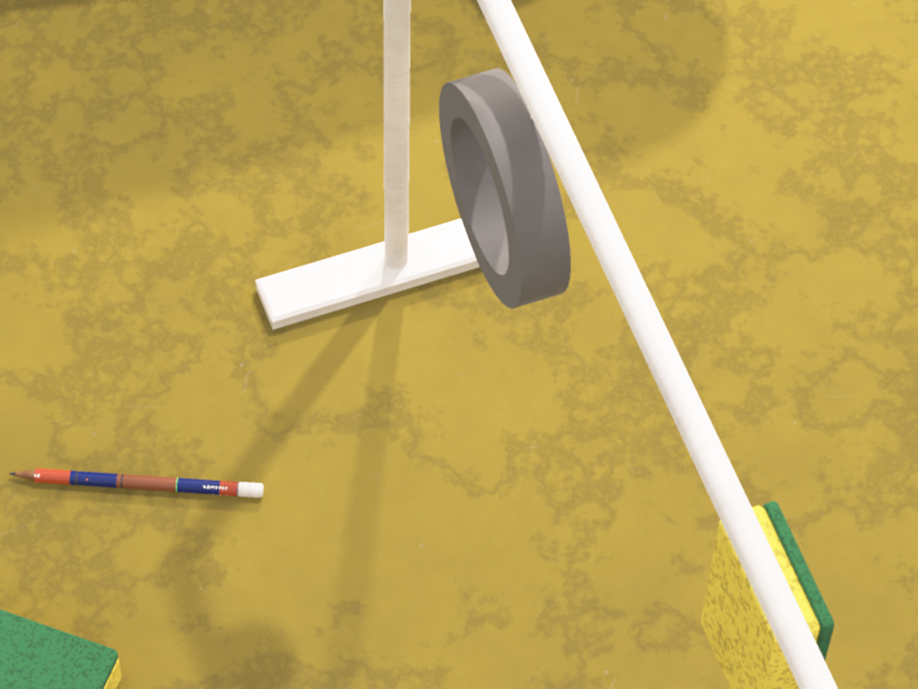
- Does the sponge at (745, 616) sit beyond the 0.62 m mark from the camera?
= yes
- Please determine how far apart the pen at (142, 482) and the sponge at (745, 616) are. In m, please. Leave out the unit.
= 0.53
- What's the camera's distance to the pen at (142, 482)? In m, please. Leave out the unit.
= 1.80
- How far into the scene is the spot at (549, 59), counting from the camera? In m, please. Leave out the unit.
= 1.97
- How far back from the lens is the spot at (839, 488)? In m, please. Leave out the unit.
= 1.82
- what depth is the spot at (67, 678) at
In m, please. Leave out the unit.
= 1.71
